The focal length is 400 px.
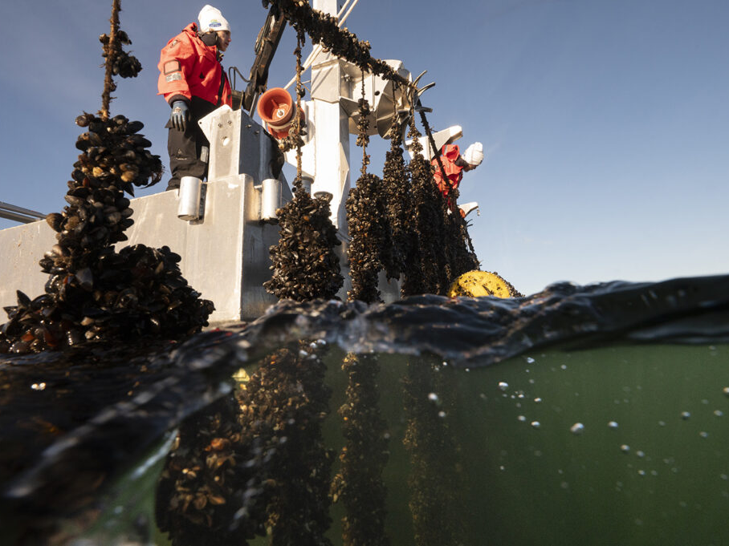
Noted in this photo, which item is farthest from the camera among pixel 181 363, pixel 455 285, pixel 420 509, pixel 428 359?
pixel 420 509

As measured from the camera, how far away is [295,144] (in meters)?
4.38

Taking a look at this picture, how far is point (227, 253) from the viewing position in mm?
3805

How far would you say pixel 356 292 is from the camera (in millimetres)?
4512

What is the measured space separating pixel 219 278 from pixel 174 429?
2253 mm

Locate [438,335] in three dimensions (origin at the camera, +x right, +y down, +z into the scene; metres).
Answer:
(0.48, 0.41, 2.56)

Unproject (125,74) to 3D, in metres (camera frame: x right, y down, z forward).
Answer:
(-1.62, -1.35, 2.69)

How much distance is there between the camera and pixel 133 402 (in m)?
1.47

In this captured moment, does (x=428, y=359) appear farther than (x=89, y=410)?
Yes

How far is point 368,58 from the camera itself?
6.00 meters

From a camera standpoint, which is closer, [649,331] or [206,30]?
[649,331]

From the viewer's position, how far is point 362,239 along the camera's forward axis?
15.0 feet

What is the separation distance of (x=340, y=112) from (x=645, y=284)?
6.93 meters

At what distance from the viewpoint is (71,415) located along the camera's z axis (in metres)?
1.40

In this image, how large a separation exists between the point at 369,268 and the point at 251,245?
134 cm

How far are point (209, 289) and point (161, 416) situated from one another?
2.42 m

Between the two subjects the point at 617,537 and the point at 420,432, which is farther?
the point at 617,537

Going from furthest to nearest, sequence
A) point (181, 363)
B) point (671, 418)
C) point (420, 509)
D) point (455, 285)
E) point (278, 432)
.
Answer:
point (671, 418), point (420, 509), point (455, 285), point (278, 432), point (181, 363)

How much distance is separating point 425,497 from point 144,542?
9.86m

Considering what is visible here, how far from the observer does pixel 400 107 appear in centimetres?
926

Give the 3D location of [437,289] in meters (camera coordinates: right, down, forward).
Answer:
(1.12, 0.25, 6.05)

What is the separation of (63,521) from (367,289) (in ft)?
11.6

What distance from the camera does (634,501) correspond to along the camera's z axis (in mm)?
22495
